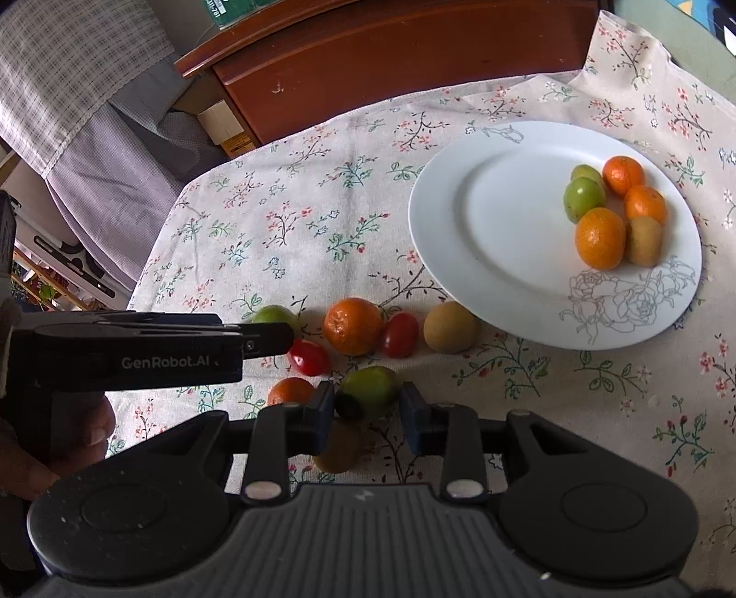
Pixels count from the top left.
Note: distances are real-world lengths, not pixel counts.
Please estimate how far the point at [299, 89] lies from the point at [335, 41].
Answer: about 0.074 meters
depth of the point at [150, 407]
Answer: about 0.238 meters
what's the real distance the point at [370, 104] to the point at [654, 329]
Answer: about 0.353 meters
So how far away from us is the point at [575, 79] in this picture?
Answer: about 0.255 meters
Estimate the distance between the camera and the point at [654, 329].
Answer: about 0.127 meters
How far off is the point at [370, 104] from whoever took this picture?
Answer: about 0.341 meters
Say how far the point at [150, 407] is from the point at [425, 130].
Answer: about 0.347 meters
